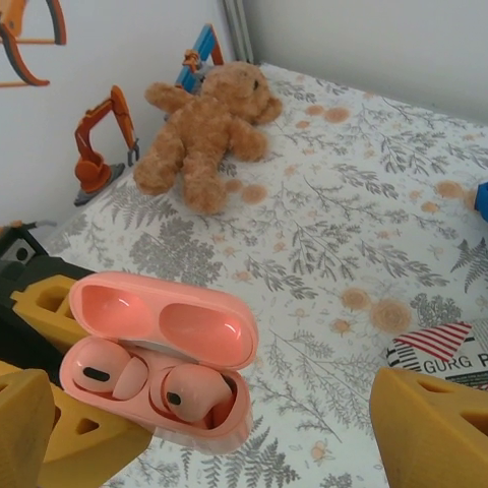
Q1. Does the width of the pink charging case exceed 80 millimeters? Reply YES or NO.
A1. NO

Q2. Estimate depth: the lid. Roughly is fine.
A2. Looks like 114 millimeters.

Q3. Tell me how wide the earbud @ 105,368 is. Roughly is fine.
A3. Just about 14 millimeters.

